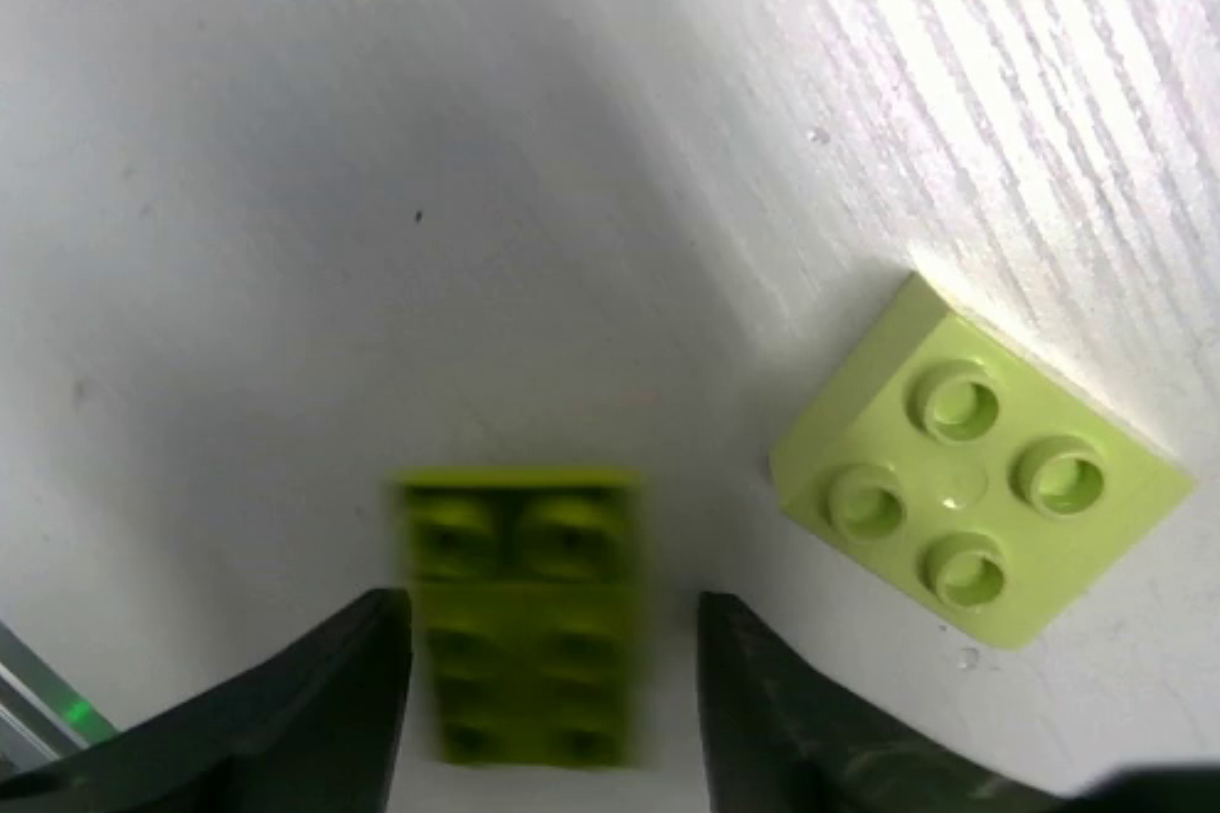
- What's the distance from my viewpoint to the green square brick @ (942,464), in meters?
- 0.115 meters
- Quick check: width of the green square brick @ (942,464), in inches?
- 1.7 inches
